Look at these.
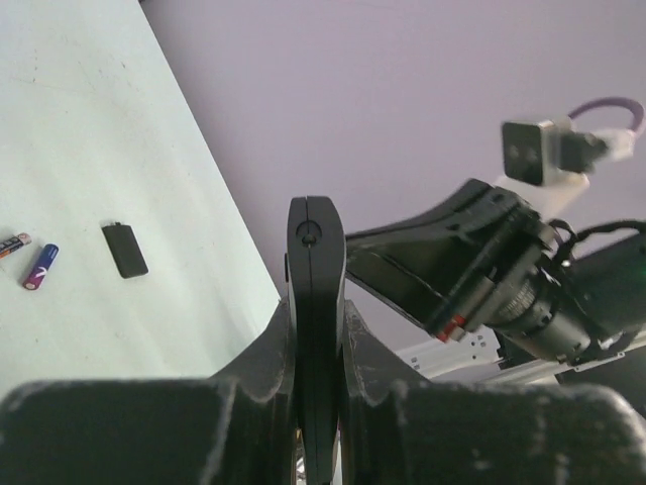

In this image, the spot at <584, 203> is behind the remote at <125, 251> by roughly 13.9 inches.
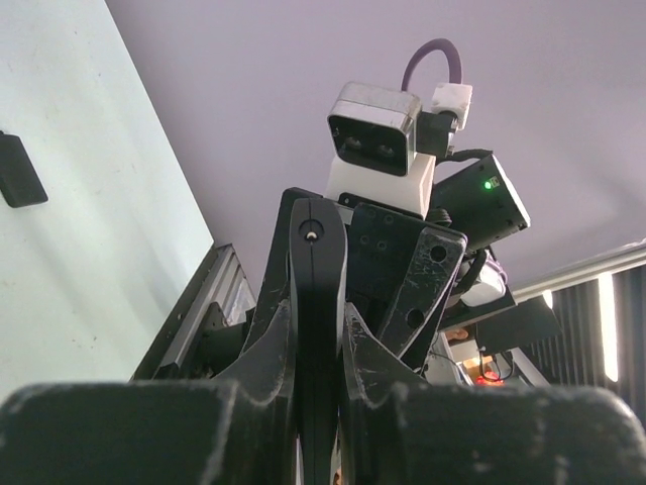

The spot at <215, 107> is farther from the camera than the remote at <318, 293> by 24.3 inches.
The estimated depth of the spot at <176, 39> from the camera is 25.8 inches.
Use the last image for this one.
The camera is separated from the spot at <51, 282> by 12.4 inches.
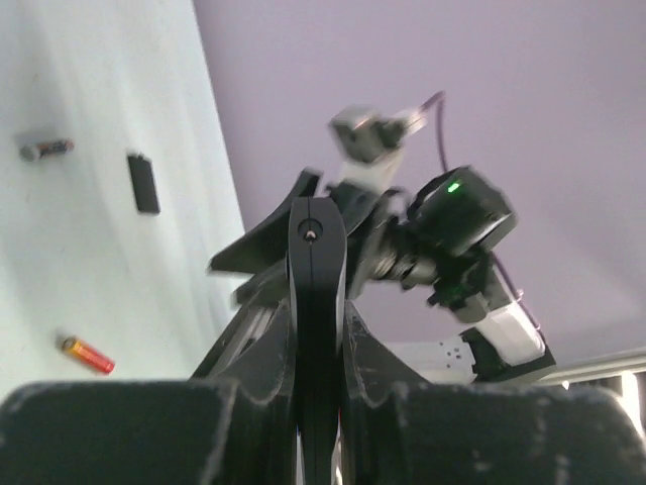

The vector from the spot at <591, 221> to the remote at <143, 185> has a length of 34.2 inches.
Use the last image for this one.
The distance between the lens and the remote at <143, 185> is 15.2 inches.
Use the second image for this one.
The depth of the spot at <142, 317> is 16.6 inches.
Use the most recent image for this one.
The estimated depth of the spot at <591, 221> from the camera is 32.7 inches.
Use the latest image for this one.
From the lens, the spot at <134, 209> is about 14.6 inches away.
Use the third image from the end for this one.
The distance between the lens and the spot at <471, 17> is 28.4 inches.
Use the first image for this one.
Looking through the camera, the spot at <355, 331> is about 4.3 inches away.
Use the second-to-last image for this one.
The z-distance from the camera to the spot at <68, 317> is 12.6 inches.
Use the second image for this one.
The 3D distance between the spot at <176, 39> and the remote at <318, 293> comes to 28.2 inches.
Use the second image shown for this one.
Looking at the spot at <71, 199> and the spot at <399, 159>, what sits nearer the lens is the spot at <399, 159>.
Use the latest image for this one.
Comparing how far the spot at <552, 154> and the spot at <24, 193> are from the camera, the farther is the spot at <552, 154>.
